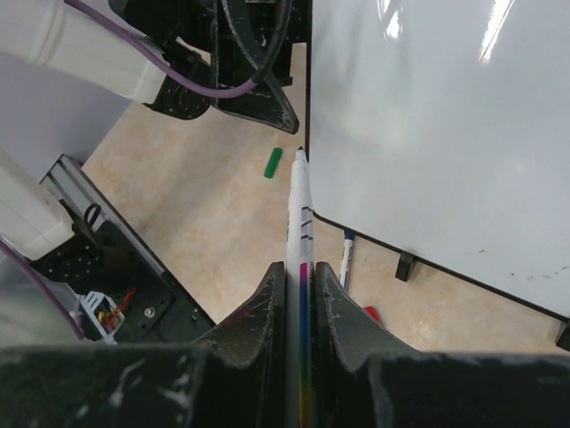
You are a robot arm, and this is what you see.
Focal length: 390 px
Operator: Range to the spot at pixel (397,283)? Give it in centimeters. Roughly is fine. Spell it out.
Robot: Forty centimetres.
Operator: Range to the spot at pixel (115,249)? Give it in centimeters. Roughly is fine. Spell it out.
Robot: Fifty-five centimetres.
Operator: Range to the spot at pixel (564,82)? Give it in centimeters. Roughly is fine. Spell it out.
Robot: Twenty-six centimetres.
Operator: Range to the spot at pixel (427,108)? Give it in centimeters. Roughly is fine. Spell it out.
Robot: Thirty-four centimetres.
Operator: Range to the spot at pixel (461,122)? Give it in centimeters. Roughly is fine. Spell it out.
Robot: Thirty-two centimetres.
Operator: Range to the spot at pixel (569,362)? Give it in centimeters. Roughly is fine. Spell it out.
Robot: Three centimetres.
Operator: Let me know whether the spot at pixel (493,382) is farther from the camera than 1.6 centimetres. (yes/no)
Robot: Yes.
